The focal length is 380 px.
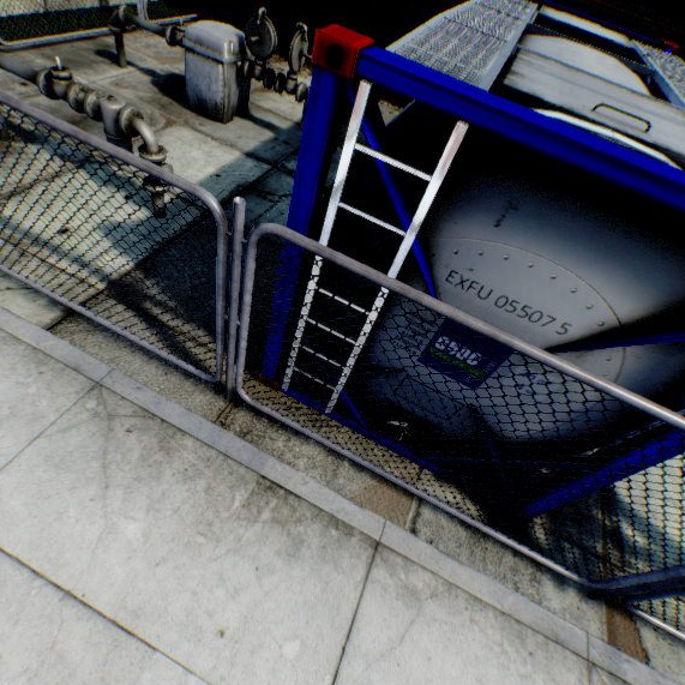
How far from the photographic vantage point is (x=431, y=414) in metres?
3.37

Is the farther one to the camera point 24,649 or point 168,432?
point 168,432

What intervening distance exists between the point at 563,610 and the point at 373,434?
214 cm

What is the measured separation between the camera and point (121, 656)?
8.17 ft

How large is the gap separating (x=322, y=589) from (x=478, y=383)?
200cm

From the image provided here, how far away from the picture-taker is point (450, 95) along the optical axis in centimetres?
173

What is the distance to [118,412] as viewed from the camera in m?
3.43

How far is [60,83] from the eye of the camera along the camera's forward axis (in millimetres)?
4271

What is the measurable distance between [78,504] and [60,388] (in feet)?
3.66

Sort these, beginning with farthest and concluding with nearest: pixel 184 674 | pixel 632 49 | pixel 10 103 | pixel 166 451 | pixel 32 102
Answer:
1. pixel 32 102
2. pixel 632 49
3. pixel 166 451
4. pixel 184 674
5. pixel 10 103

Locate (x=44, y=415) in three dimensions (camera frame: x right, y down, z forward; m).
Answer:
(-2.59, 0.63, 3.25)

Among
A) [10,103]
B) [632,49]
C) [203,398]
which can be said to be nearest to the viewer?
[10,103]

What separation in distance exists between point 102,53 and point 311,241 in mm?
9541

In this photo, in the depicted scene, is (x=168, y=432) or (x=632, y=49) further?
(x=632, y=49)

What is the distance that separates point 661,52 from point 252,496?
25.5 feet

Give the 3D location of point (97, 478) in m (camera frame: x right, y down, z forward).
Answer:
(-2.00, 1.10, 3.07)

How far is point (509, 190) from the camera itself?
2.06 m

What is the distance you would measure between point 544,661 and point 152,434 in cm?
369

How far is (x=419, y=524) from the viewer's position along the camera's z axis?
354 cm

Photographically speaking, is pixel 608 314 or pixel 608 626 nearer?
pixel 608 314

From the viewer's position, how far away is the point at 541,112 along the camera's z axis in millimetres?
2082

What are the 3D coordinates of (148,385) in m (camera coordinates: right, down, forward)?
(-1.89, 0.42, 3.66)

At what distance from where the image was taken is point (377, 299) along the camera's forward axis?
2647mm
